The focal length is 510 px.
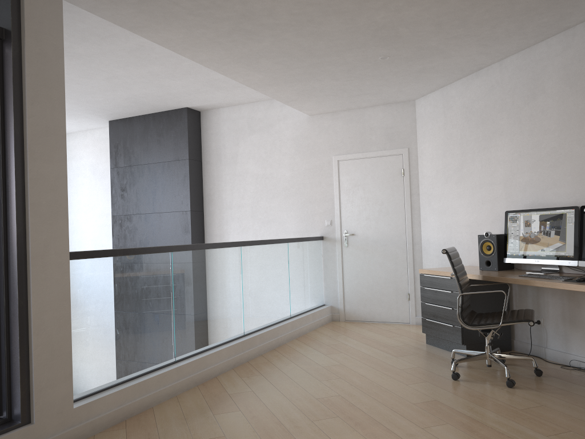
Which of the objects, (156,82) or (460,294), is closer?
(460,294)

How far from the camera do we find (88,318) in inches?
124

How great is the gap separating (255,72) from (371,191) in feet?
7.48

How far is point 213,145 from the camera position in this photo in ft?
24.2

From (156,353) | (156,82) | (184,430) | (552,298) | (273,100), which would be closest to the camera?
(184,430)

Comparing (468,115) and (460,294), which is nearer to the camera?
(460,294)

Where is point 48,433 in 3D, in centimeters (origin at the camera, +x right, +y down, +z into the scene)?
(-133, 117, 277)

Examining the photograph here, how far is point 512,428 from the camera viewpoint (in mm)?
2891

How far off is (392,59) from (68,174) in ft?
20.6

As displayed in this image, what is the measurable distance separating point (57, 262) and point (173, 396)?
55.4 inches

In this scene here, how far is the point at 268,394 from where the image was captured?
3675 millimetres

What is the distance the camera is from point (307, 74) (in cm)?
494

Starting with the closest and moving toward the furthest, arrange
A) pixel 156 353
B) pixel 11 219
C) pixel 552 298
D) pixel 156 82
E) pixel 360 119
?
pixel 11 219 → pixel 156 353 → pixel 552 298 → pixel 156 82 → pixel 360 119

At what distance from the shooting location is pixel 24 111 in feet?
9.01

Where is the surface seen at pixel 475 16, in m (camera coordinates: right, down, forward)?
(1.34, -1.49, 3.73)

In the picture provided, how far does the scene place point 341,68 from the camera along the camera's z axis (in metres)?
4.80

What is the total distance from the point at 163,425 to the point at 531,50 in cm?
417

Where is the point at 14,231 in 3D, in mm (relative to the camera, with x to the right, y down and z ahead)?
(-1476, 62, 2691)

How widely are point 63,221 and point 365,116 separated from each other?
14.2ft

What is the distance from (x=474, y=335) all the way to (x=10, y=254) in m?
3.71

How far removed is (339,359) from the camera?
4575 mm

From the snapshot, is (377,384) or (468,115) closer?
(377,384)

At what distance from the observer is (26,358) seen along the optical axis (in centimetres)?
270
